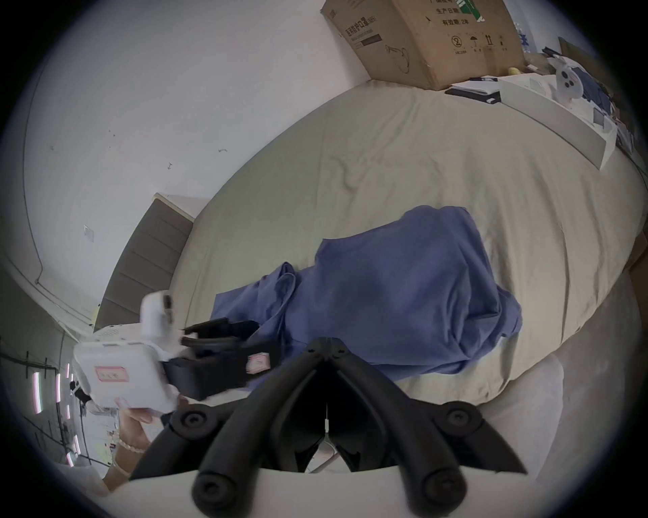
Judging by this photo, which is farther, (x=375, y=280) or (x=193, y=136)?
(x=193, y=136)

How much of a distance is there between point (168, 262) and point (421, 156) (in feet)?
4.25

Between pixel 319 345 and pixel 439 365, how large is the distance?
12.4cm

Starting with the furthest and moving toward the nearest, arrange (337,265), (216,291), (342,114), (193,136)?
(193,136)
(342,114)
(216,291)
(337,265)

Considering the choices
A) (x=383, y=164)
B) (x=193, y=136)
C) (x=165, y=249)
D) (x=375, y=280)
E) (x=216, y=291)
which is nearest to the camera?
(x=375, y=280)

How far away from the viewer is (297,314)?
0.24m

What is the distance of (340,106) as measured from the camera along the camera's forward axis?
2.047 feet

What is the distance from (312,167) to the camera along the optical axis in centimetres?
44.4

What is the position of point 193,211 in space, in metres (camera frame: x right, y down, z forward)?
(-0.974, -0.359, 1.201)

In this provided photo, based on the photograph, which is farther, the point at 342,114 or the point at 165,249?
the point at 165,249

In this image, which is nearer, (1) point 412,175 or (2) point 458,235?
(2) point 458,235

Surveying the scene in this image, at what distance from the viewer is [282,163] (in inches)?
23.11

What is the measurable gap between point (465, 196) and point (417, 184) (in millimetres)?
74

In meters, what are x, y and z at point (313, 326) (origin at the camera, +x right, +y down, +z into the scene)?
(-0.012, 0.081, 0.220)

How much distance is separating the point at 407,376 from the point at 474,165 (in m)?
0.29

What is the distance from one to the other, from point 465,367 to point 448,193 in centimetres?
20.7

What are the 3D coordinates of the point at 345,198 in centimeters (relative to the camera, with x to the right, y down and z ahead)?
(3.7, -10.4, 31.3)

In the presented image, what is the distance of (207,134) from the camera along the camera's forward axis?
81.6 centimetres

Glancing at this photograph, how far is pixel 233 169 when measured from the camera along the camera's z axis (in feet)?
3.40

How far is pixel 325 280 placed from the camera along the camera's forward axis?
0.24m

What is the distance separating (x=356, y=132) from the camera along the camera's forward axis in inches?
16.37

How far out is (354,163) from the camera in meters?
0.35

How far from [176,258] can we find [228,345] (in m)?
1.18
